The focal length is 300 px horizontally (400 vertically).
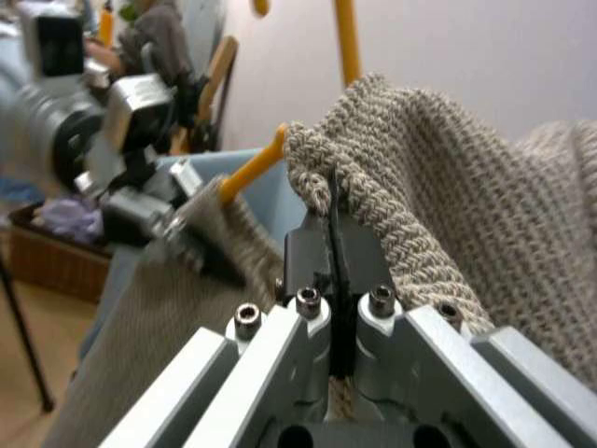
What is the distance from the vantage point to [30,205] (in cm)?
130.4

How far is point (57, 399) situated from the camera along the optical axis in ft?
3.134

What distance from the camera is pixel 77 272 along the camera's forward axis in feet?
4.160

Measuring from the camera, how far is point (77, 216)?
1.282 m

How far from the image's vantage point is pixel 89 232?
1286 mm

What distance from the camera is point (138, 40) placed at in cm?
156.7

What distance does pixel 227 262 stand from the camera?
245 millimetres
